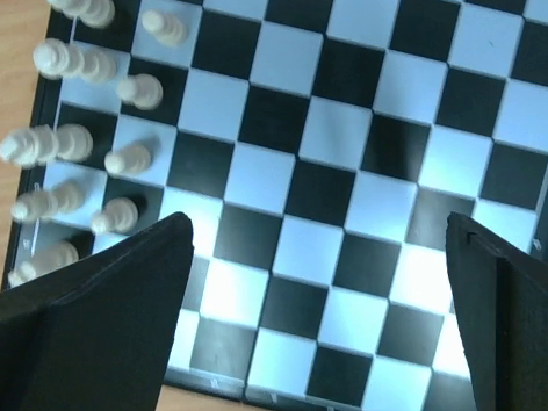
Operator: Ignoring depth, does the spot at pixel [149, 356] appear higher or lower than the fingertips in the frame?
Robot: lower
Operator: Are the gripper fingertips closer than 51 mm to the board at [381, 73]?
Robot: no
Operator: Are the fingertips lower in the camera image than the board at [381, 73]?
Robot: yes
